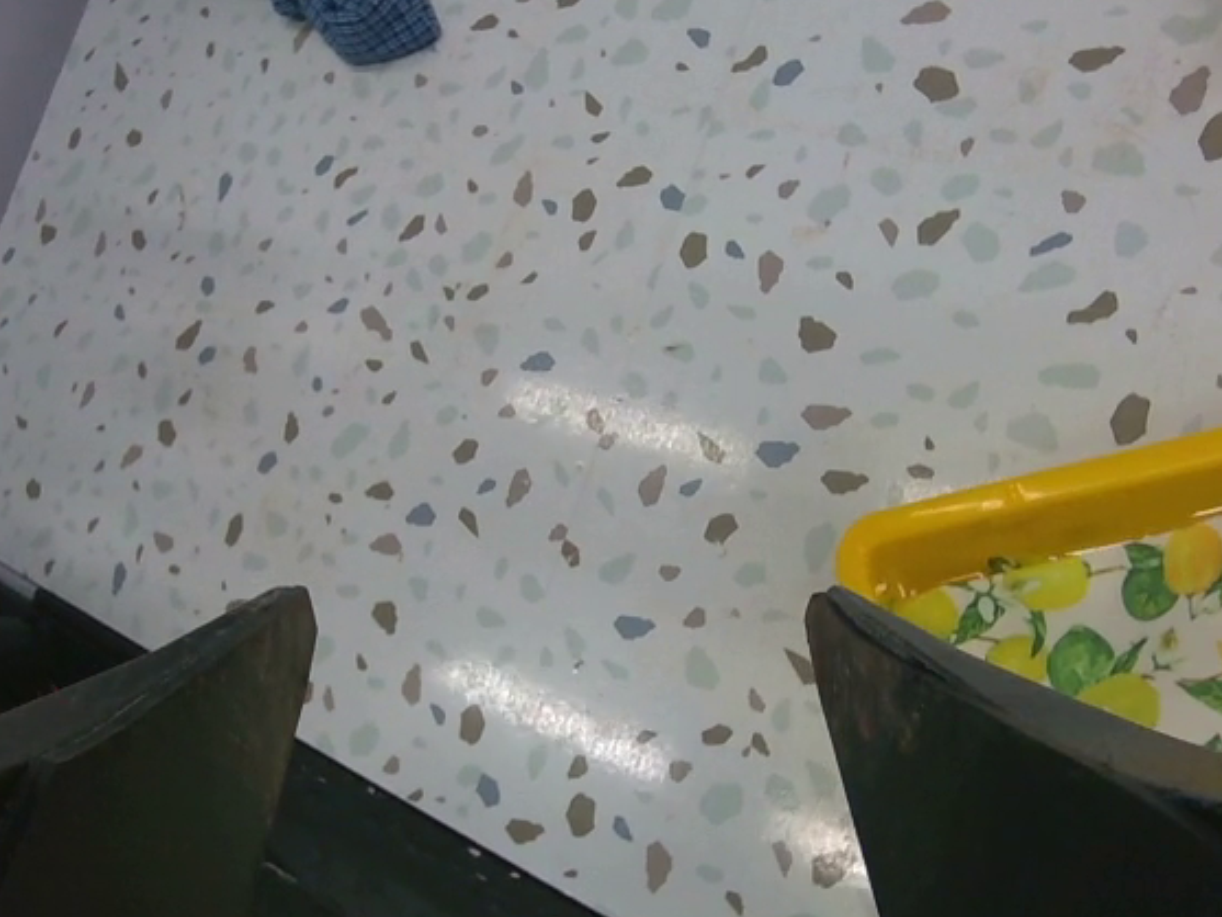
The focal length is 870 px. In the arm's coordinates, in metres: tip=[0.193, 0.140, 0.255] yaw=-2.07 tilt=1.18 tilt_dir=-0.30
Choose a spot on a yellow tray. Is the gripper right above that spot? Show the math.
Yellow tray: pixel (1139, 492)
Going straight down, the gripper lands at: (818, 662)
Error right in the image ≈ 0.115 m
Error up in the image ≈ 0.048 m
Image right, in the arm's axes = (cos(yaw), sin(yaw)) = (cos(-2.07), sin(-2.07)) = (-0.479, -0.878)
Image up, in the arm's axes = (-sin(yaw), cos(yaw)) = (0.878, -0.479)
Move = error right × image right + error up × image up = 0.115 × (-0.479, -0.878) + 0.048 × (0.878, -0.479) = (-0.013, -0.124) m
Goal = tip + move = (0.193, 0.140) + (-0.013, -0.124) = (0.180, 0.016) m
Distance to move = √((-0.013)² + (-0.124)²) = 0.125 m
Lined up (within 0.02 m)? 0.125 ≥ 0.02, so no
